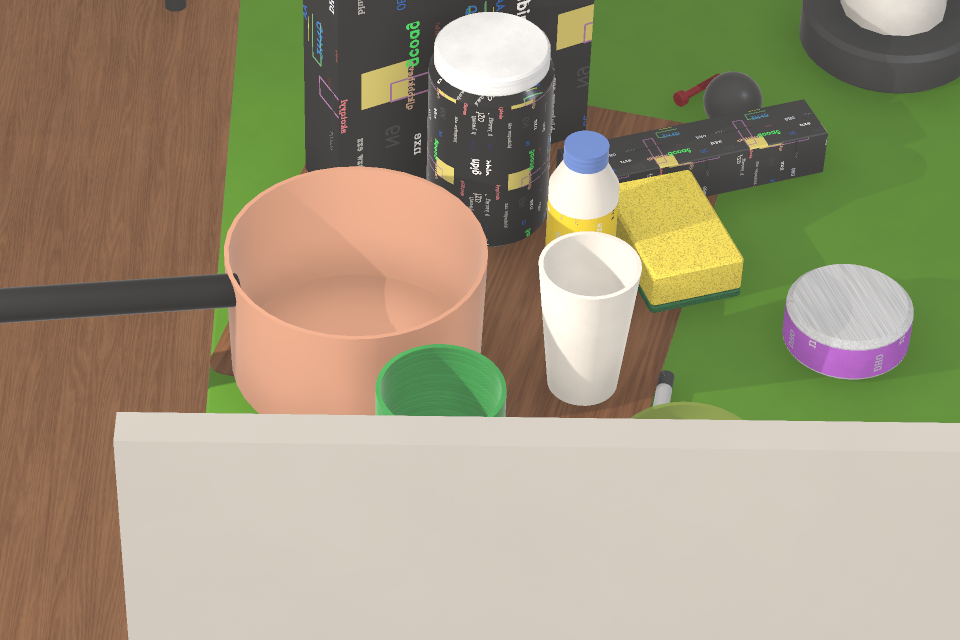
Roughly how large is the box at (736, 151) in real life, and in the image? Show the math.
True size ~ 15.9 cm
Endpoints: (617, 175), (827, 133)
Size in pixels = sqrt((827 - 617)**2 + (175 - 133)**2) = 214 px
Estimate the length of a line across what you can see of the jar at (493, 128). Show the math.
True size ~ 8.3 cm
Endpoints: (428, 125), (550, 132)
Size in pixels = sqrt((550 - 428)**2 + (132 - 125)**2) = 122 px
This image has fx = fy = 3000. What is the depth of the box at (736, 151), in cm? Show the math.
Distance from the camera = focal length * true size / size in pixels = 3000 * 15.9 / 214 = 222.9 cm
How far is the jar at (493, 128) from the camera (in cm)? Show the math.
Distance from the camera = focal length * true size / size in pixels = 3000 * 8.3 / 122 = 204.1 cm
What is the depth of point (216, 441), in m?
1.433
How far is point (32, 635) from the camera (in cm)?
297.5
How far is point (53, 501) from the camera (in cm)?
311.2
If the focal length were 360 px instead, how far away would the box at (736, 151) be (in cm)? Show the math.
Distance from the camera = focal length * true size / size in pixels = 360 * 15.9 / 214 = 26.7 cm
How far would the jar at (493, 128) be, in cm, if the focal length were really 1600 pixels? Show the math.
Distance from the camera = focal length * true size / size in pixels = 1600 * 8.3 / 122 = 108.9 cm
